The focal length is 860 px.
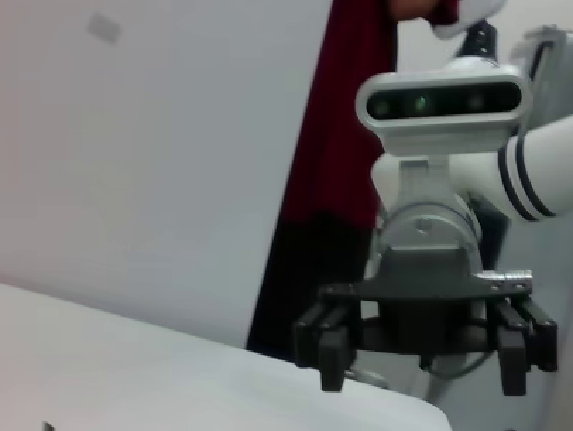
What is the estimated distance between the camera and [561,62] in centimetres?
197.6

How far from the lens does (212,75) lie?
812mm

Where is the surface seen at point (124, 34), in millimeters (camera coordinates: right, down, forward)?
(-152, -170, 808)

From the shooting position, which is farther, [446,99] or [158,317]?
[158,317]

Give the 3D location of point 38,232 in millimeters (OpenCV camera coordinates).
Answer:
(-243, 17, 838)

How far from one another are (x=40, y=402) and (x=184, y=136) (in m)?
0.32

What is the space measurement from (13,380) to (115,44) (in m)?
0.34

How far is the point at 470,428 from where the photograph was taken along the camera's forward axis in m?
2.09

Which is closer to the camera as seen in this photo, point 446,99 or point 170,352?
point 446,99

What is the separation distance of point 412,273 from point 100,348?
12.94 inches

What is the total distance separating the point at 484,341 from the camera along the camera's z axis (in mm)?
473

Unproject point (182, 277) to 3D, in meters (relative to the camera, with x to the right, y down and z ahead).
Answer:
(-0.102, 0.061, 0.842)

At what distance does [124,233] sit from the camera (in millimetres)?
837

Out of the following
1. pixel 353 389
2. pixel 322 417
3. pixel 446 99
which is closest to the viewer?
pixel 446 99

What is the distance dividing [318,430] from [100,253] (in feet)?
0.98

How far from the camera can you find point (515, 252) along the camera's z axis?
200.4cm

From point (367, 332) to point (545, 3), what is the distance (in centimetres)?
245.7

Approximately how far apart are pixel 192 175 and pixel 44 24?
19.7 cm

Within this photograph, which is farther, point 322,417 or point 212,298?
point 212,298

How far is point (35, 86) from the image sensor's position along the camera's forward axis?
0.82 meters

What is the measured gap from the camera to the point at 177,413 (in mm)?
629

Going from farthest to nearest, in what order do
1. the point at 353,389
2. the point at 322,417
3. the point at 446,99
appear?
the point at 353,389
the point at 322,417
the point at 446,99

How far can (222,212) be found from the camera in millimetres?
832
